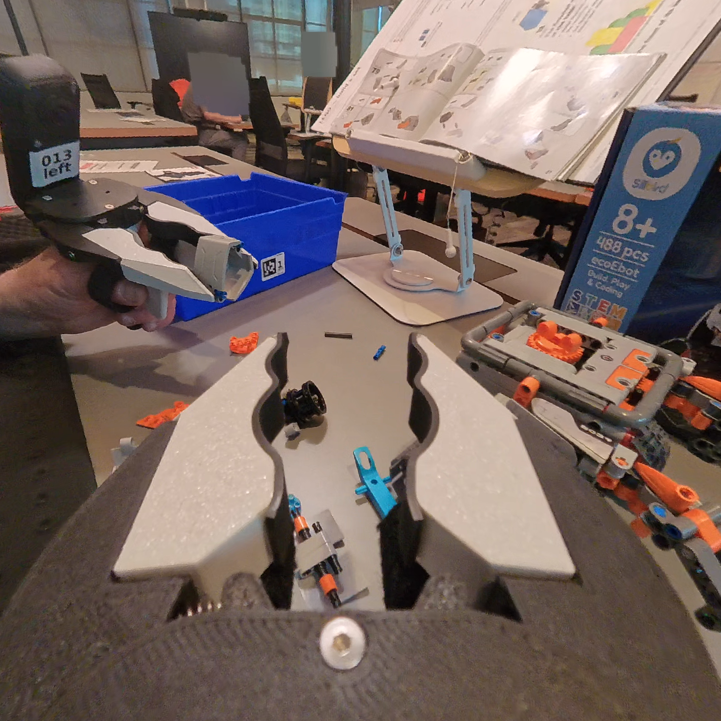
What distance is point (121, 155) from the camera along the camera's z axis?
1.477 meters

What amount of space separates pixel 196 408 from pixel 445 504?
62 mm

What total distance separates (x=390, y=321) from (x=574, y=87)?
0.897 feet

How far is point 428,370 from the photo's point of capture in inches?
4.37

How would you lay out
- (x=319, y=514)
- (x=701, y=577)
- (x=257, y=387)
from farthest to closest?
(x=319, y=514) → (x=701, y=577) → (x=257, y=387)

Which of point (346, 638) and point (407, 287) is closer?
point (346, 638)

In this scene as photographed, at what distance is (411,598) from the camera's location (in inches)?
8.38

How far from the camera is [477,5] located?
19.28 inches

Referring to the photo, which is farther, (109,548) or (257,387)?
(257,387)

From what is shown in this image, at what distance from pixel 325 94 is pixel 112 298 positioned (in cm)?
329.1

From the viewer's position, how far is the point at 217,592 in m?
0.063

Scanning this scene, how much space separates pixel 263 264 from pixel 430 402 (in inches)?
17.68

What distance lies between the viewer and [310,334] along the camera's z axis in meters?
0.442

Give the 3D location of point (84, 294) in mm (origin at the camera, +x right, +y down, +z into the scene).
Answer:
(-223, -53, 308)

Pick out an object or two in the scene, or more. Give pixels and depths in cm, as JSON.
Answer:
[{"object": "grey-and-orange tracked robot model", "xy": [577, 378], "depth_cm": 19.8}, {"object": "black toy wheel", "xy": [305, 403], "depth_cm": 30.8}]

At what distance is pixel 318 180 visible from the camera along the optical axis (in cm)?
290.9

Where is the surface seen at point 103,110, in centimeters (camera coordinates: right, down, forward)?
(-148.0, -142.9, 223.9)

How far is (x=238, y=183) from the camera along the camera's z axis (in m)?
0.648
